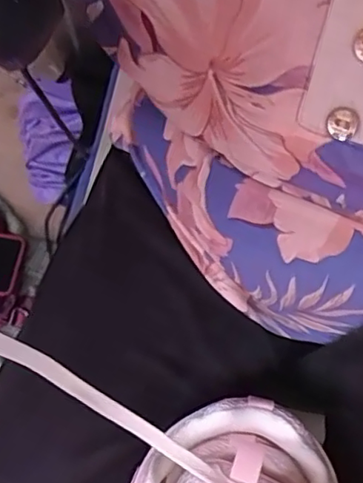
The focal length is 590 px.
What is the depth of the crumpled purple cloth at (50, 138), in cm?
81.2
